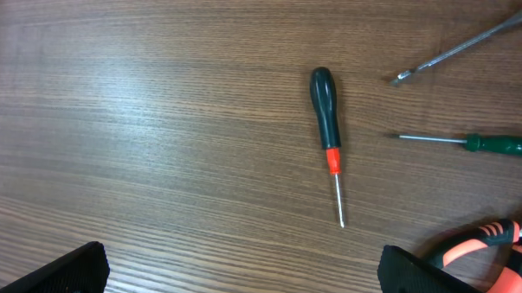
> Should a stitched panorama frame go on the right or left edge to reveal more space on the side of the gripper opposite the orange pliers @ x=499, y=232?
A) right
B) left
B
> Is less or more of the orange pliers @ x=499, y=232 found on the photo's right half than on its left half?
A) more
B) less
A
